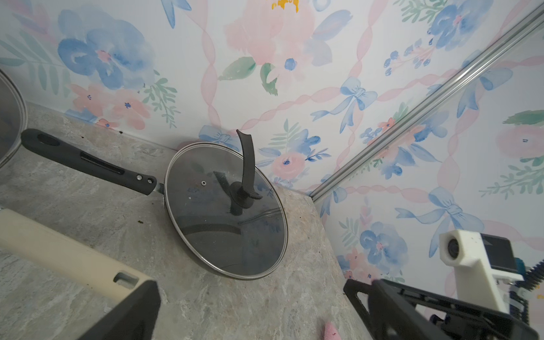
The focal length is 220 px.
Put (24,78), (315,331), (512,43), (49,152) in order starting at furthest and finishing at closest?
1. (512,43)
2. (315,331)
3. (24,78)
4. (49,152)

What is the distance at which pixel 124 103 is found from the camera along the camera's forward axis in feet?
1.528

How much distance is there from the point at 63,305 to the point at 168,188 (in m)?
0.194

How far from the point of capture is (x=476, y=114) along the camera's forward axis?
2.162 feet

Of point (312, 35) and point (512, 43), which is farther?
point (512, 43)

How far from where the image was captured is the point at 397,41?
1.830 ft

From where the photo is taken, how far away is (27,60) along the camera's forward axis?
36.2cm

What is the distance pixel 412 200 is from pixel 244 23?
0.690 metres

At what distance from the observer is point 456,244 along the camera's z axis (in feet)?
0.769

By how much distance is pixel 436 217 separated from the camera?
0.669m

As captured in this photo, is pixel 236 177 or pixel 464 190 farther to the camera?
pixel 464 190

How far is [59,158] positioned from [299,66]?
0.483 m

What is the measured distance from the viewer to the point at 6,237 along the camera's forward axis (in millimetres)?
212

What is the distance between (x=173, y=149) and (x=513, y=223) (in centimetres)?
87.8

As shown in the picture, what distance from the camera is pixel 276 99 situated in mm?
581

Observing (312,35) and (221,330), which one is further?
(312,35)

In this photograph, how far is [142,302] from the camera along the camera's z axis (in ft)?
0.259

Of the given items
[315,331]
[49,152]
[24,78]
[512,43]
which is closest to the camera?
[49,152]

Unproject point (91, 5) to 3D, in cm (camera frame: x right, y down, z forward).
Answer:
(-29.6, -25.2, 33.9)

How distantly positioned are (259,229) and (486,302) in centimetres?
38.4

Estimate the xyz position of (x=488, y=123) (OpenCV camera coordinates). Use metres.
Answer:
(0.609, -0.123, 0.635)

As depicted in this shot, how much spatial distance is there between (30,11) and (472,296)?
67.0 cm

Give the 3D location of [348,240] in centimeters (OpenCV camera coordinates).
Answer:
(28.7, 25.0, 84.5)
